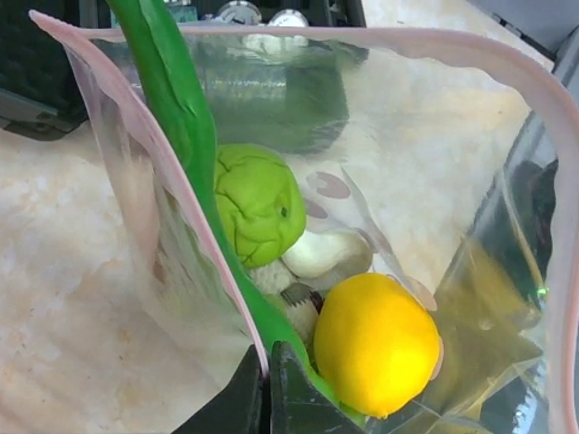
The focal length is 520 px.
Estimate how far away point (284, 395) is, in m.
0.103
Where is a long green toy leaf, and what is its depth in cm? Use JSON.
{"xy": [172, 90], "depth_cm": 12.6}
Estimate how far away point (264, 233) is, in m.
0.261
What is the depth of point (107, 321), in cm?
41.3
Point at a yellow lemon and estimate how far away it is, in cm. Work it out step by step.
Position in the image: (377, 347)
Edge pixels: (327, 299), (420, 392)
Span in the image = sqrt((420 - 327)^2 + (392 - 299)^2) = 132 px
Real span: about 7.1 cm
Distance = focal length * real span / span in the image = 520 * 7.1 / 132 = 28.0 cm
